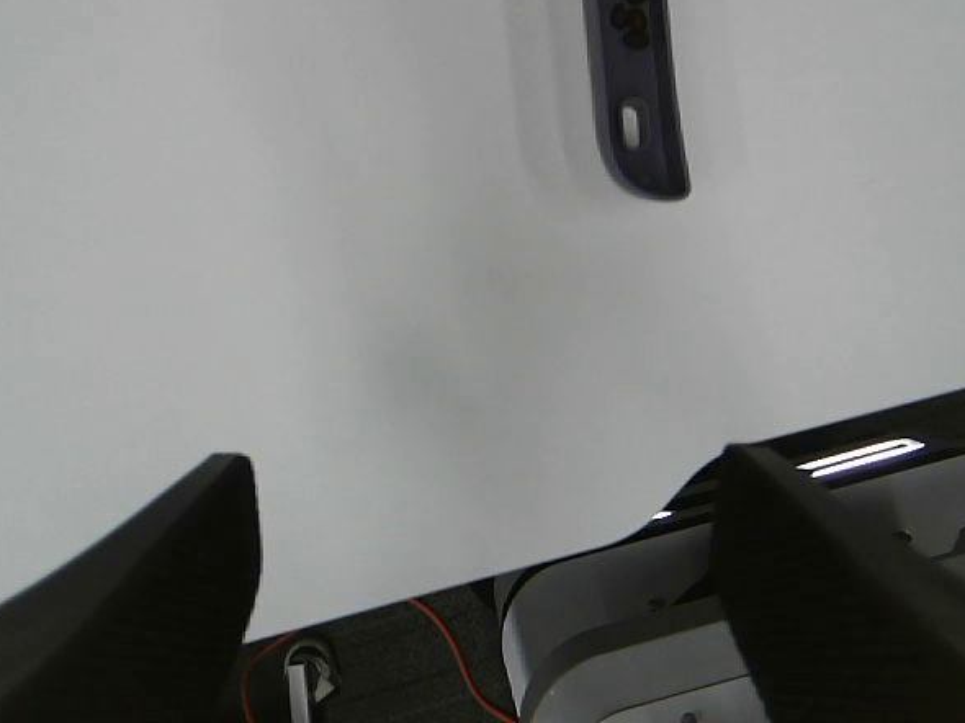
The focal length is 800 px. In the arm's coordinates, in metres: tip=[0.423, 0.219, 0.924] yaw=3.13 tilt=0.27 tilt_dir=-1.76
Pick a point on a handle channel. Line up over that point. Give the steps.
Handle channel: pixel (632, 5)
Spot straight below the gripper: (447, 328)
Gap right in the image ≈ 0.070 m
Gap up in the image ≈ 0.127 m
Image right, in the arm's axes = (cos(yaw), sin(yaw)) = (cos(3.13), sin(3.13)) = (-1.000, 0.012)
Image up, in the arm's axes = (-sin(yaw), cos(yaw)) = (-0.012, -1.000)
Move = gap right × image right + gap up × image up = 0.070 × (-1.000, 0.012) + 0.127 × (-0.012, -1.000) = (-0.072, -0.126) m
Target = tip + move = (0.423, 0.219) + (-0.072, -0.126) = (0.351, 0.093) m
Distance to move = √((-0.072)² + (-0.126)²) = 0.145 m
Lined up before moving (within 0.02 m)? 0.145 ≥ 0.02, so no
